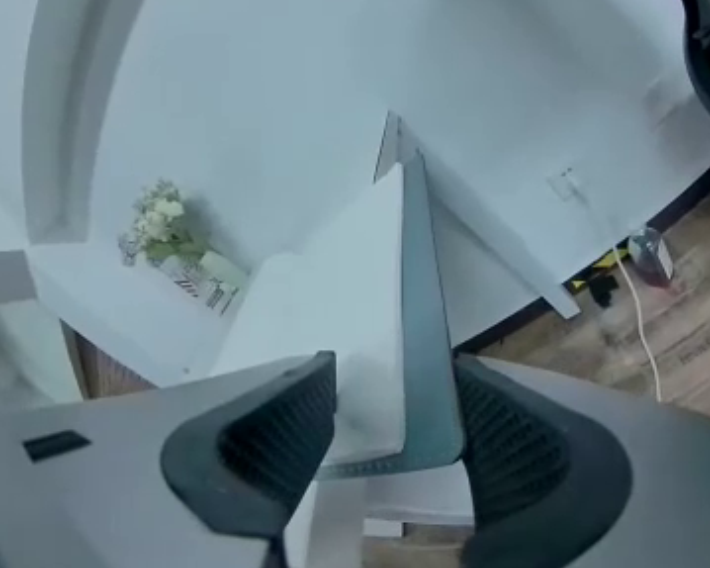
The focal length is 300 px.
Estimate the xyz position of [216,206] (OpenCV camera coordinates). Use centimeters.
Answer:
(-36.2, -18.5, 73.0)

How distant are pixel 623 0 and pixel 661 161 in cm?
38.9

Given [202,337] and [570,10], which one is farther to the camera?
[202,337]

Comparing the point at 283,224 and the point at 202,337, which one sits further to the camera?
the point at 202,337

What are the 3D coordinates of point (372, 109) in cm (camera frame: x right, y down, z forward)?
(2.9, -33.1, 50.6)

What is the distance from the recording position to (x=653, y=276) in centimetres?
54.1

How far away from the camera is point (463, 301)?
0.857 metres

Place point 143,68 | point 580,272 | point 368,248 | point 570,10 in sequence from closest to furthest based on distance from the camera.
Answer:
point 368,248
point 570,10
point 143,68
point 580,272

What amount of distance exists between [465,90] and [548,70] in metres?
0.169

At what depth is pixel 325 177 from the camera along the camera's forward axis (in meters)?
0.626

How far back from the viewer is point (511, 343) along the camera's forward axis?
91.7 cm

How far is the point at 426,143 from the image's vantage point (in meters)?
0.537

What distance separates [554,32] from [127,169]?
1069mm

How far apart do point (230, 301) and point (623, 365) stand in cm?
106.6

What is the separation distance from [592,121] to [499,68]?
239 mm

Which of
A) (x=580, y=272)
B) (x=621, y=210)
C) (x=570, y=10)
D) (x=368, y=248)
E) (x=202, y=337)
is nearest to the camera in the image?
(x=368, y=248)

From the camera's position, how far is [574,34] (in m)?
0.327

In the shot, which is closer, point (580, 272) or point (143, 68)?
point (143, 68)

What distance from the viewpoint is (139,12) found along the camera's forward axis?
407 mm

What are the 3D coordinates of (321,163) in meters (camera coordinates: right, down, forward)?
(-0.077, -0.254, 0.603)

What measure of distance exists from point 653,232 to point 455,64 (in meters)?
0.581

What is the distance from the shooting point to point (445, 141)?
527mm

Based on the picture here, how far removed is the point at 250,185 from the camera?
66.9 cm
